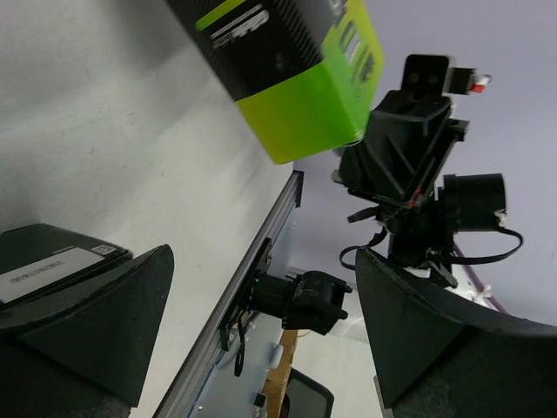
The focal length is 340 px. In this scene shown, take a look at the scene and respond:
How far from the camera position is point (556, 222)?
0.66m

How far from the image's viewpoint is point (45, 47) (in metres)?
0.15

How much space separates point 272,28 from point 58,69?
10.0cm

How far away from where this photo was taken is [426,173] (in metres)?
0.28

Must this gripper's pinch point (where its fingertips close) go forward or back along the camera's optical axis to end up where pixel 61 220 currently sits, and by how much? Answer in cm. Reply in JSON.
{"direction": "forward", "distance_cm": 2.6}

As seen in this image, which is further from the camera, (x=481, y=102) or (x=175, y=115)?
(x=481, y=102)

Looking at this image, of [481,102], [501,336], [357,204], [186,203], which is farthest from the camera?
[357,204]

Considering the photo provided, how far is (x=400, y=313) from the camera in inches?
3.75

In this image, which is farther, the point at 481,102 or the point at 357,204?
the point at 357,204

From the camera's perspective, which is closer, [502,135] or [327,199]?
[502,135]

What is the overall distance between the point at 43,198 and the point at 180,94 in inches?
5.07

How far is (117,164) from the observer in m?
0.21

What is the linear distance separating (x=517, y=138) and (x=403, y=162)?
476 millimetres

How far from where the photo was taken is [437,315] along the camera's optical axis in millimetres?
76

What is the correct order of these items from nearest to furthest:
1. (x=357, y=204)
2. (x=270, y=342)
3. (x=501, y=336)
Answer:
(x=501, y=336)
(x=357, y=204)
(x=270, y=342)

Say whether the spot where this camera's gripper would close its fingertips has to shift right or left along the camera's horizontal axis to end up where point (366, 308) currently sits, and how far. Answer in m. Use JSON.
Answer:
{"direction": "right", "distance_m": 0.039}

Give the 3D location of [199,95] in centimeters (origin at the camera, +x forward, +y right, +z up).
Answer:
(28.0, -6.3, 9.6)

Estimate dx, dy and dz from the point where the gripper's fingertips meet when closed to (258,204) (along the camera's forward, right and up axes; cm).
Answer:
(37.1, -2.2, 3.0)

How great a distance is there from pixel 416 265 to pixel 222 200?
0.711 ft

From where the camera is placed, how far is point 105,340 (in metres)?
0.09

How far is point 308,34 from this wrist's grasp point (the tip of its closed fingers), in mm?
100

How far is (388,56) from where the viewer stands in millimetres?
581

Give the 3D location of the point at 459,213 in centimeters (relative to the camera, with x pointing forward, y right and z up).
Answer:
(32.4, 17.4, -0.1)

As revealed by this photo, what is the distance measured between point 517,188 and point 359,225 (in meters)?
0.32

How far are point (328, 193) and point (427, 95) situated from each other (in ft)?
1.61

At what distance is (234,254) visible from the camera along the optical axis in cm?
46.1

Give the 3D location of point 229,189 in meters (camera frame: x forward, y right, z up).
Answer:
(0.391, -0.054, 0.027)
